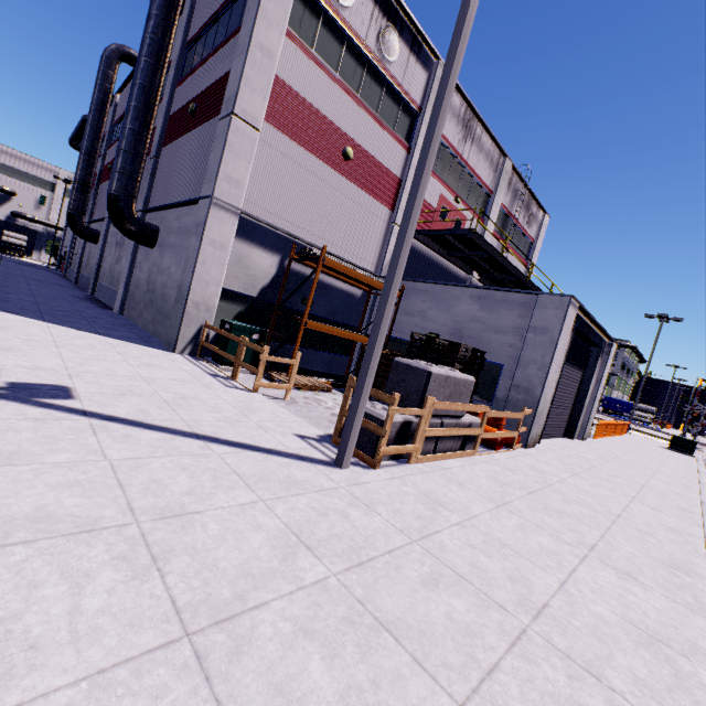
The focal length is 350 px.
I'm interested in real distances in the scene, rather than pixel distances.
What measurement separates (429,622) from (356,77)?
1658cm

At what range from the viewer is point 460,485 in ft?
20.2

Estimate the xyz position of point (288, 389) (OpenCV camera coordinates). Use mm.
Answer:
(-1728, 990, 9453)

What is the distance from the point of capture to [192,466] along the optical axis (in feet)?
14.1

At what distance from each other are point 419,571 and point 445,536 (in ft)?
3.09

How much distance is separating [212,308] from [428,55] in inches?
578

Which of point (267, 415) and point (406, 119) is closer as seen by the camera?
point (267, 415)

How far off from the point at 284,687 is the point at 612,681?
2609mm

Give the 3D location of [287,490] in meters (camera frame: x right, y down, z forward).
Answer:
(-0.81, 1.69, 4.35)

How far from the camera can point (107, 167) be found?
85.6 feet

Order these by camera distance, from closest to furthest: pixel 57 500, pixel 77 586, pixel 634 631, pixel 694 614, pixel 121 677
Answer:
pixel 121 677, pixel 77 586, pixel 57 500, pixel 634 631, pixel 694 614

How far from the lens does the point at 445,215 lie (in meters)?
19.0

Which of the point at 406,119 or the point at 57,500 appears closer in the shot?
the point at 57,500

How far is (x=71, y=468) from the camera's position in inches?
141

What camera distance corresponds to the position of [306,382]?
11758 mm

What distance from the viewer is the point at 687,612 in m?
4.06

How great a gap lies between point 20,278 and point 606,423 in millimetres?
34936

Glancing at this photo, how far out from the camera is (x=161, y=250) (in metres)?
14.0

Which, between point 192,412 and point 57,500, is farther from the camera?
point 192,412

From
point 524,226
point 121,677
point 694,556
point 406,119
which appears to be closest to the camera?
point 121,677

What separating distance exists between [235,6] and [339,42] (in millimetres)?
3908

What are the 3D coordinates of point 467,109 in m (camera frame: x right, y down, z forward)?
(5.90, -12.56, 18.23)

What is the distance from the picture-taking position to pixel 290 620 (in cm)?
251
